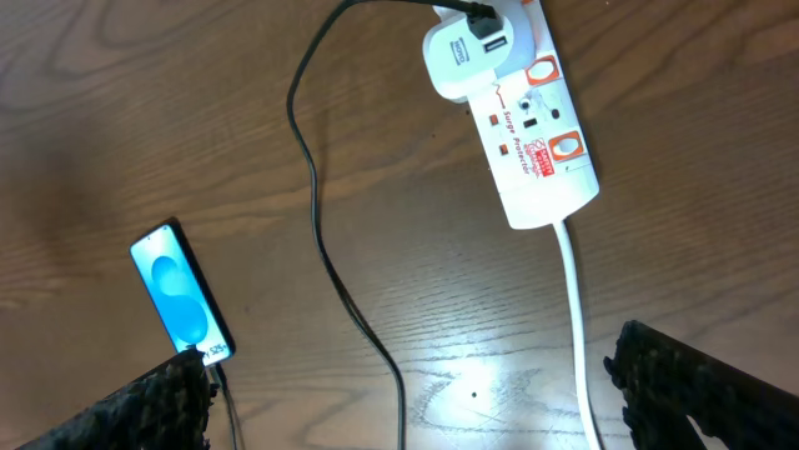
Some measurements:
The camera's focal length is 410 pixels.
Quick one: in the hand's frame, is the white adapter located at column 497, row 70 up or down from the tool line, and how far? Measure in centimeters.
Move 5.3 centimeters up.
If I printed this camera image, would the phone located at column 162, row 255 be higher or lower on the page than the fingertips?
The phone located at column 162, row 255 is higher in the camera image.
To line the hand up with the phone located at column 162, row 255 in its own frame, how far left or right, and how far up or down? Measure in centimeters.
Move 25.3 centimeters left and 14.1 centimeters down.
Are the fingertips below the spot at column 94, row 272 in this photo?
Yep.
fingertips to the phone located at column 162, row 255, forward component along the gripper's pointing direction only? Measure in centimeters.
The phone located at column 162, row 255 is 30.7 centimeters ahead.
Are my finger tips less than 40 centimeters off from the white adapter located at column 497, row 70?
yep
